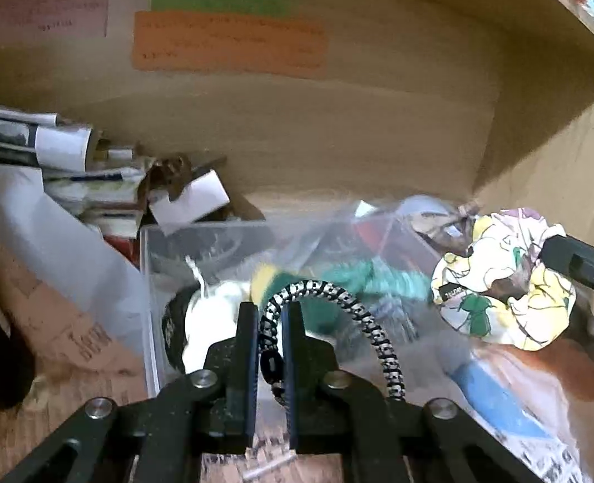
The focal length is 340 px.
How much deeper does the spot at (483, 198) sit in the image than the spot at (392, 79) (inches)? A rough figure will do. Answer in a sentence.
Relative to the spot at (392, 79), the spot at (483, 198) is further back by 5 inches.
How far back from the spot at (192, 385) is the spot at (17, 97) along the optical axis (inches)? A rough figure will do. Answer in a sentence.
With the spot at (192, 385) set to zero depth, the spot at (17, 97) sits at 6 inches.
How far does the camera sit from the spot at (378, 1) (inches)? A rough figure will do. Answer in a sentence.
The spot at (378, 1) sits 12 inches from the camera.
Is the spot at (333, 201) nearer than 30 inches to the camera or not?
Yep.
